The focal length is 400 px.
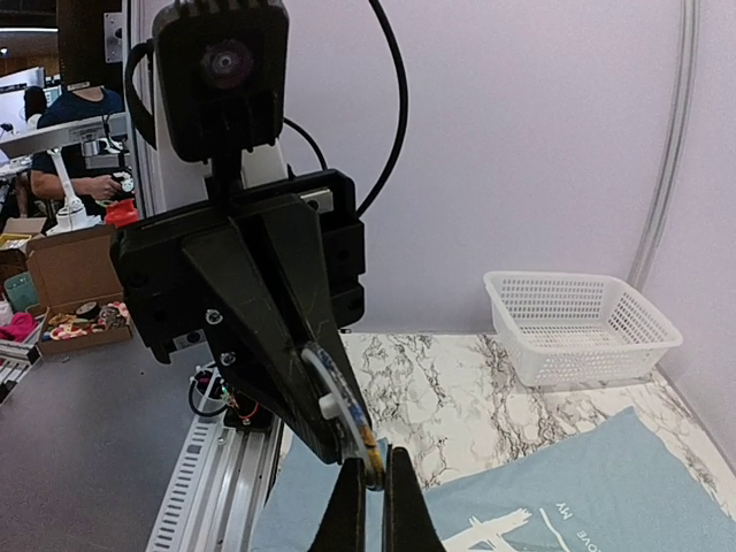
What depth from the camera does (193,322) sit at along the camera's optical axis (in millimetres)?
150

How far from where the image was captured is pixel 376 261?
743mm

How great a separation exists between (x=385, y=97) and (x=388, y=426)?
504mm

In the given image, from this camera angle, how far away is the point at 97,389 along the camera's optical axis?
534 millimetres

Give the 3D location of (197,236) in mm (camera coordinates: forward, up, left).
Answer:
(122, 12, 52)

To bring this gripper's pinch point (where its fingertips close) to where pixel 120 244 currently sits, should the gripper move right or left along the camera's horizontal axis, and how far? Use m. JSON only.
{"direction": "left", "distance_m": 0.086}

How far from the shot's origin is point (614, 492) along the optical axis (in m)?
0.397

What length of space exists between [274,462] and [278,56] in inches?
18.98

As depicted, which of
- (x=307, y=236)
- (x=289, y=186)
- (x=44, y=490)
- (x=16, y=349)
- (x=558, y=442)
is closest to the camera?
(x=307, y=236)

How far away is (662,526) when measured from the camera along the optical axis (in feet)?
1.095

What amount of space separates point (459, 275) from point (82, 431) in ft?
2.348

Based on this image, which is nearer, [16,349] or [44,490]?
[44,490]

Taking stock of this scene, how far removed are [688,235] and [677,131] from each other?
0.697 feet

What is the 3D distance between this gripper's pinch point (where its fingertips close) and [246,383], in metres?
0.061

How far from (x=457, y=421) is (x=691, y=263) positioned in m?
0.556

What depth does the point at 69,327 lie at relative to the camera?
62.5cm

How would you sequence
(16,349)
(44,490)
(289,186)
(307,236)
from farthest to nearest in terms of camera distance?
(16,349) → (44,490) → (289,186) → (307,236)

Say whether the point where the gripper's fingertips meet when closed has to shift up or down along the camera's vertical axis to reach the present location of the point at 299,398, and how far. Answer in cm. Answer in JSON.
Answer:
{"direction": "up", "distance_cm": 2.0}

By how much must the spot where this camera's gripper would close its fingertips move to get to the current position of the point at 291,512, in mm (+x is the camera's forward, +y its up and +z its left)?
(297, -220, 77)

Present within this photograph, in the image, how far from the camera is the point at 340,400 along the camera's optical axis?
0.090 metres

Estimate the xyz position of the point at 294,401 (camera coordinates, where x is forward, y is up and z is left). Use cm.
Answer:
(10.0, -3.4, 1.7)

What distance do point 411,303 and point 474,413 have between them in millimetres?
288

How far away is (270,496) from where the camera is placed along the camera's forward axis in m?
0.408

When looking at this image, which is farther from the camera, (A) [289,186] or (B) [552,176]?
(B) [552,176]

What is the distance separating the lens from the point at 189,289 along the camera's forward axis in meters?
0.140

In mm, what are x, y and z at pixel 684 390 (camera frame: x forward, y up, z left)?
(557, -225, -627)

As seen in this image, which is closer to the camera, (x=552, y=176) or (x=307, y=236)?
(x=307, y=236)
